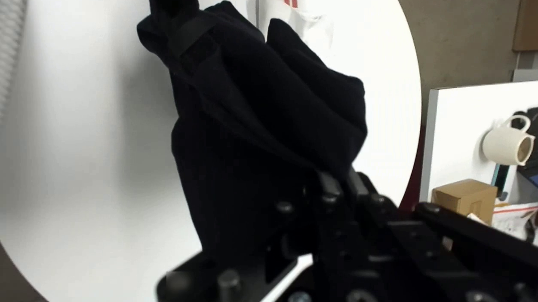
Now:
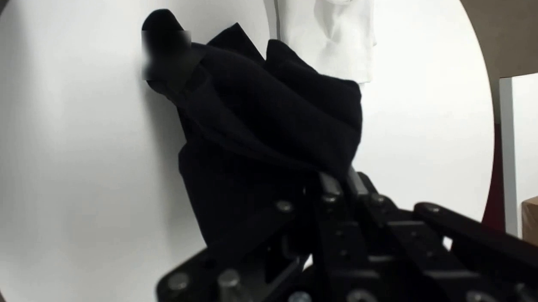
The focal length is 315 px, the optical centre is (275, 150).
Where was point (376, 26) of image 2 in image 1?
[338, 38]
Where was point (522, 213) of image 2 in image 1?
[431, 197]
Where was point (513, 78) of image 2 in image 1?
[439, 90]
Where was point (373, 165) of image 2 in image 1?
hidden
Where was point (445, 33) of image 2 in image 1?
[392, 49]
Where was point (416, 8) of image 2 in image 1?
[372, 26]
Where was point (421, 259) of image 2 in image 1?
on the gripper
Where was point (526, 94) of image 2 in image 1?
[448, 104]
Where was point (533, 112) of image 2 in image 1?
[451, 119]
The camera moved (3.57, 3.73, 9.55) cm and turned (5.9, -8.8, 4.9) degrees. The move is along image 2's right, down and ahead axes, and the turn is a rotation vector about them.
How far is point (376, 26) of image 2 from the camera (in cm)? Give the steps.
In image 1: (338, 38)
Lens distortion: small
With the camera's turn undone = (338, 38) rotated by (-5.9, 8.8, -4.9) degrees = (379, 63)
Disparity in y = 63 − 26 = 37 px
Pixels from centre = 63 − 150 = -87 px
Depth = (focal length × move down − pixels from centre × move ahead) ÷ disparity = (315 × 3.73 − (-87) × 9.55) ÷ 37 = (1174.95 − (-830.85)) ÷ 37 = 2005.8 ÷ 37 = 54.2 cm
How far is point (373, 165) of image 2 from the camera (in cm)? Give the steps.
In image 1: hidden, so can't triangulate
Depth by eye ≈ 56.4 cm
